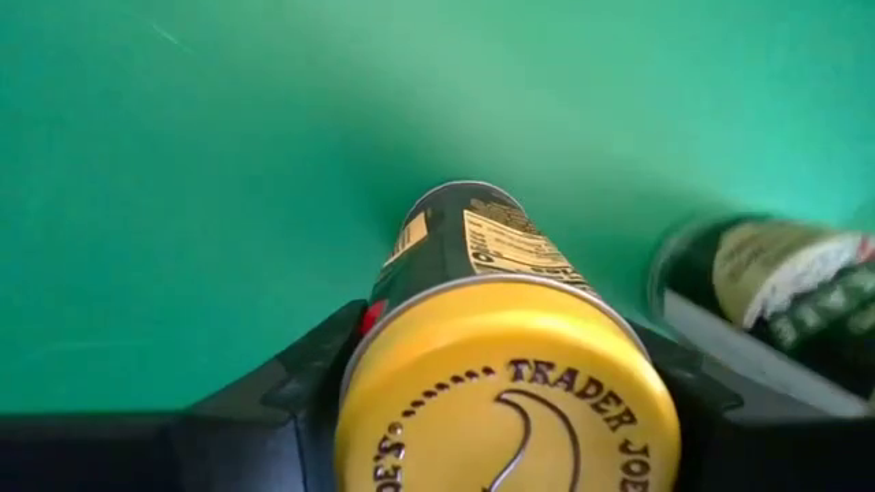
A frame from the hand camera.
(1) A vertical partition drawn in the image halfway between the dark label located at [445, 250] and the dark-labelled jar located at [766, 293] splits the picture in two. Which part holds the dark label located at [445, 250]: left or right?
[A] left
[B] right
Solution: [A] left
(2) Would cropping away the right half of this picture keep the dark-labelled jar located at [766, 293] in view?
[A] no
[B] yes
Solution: [A] no
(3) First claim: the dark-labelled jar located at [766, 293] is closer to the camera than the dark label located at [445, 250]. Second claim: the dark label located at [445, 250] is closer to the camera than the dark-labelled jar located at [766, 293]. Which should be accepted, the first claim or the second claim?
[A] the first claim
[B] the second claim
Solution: [B] the second claim
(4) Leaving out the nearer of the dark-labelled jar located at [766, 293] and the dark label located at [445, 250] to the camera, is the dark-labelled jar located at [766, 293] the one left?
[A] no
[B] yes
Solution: [B] yes
